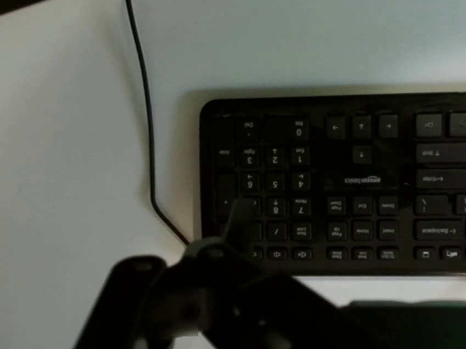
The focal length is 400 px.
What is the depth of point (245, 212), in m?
0.147
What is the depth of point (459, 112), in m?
0.292
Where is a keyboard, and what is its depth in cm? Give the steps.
Position in the image: (365, 170)
Opposite edges: (415, 93), (420, 275)
Size in pixels = √((420 - 415)² + (275 - 93)²) = 182 px
Physical size ≈ 13.5 cm
Distance = focal length · physical size / size in pixels = 400 · 13.5 / 182 = 29.7 cm
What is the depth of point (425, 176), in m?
0.295
